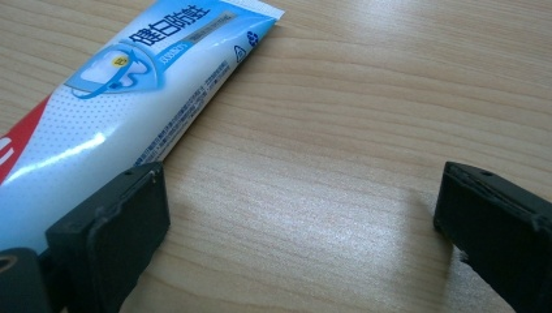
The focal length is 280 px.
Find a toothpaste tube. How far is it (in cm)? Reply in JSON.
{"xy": [110, 121], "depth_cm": 8.6}
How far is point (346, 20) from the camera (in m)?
0.145
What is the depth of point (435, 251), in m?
0.095
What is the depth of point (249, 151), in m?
0.112
